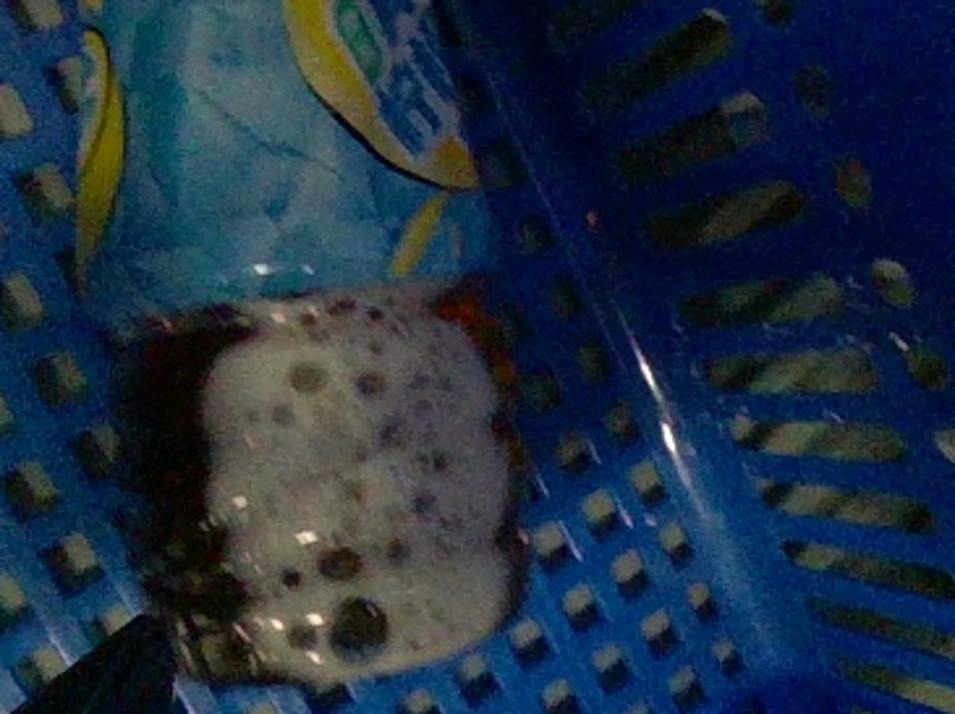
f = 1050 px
Question: Determine whether the gripper is lined up with the basket @ (843, 126) to a tolerance of 1 inch.
Answer: No.

Question: Up or down from the gripper's aim in the wrist cam: how far to the drink @ (310, 283)?
Answer: 0.7 inches up.

Question: how far sideways is the drink @ (310, 283) from the tool tip
Answer: 1.3 inches to the left, roughly.

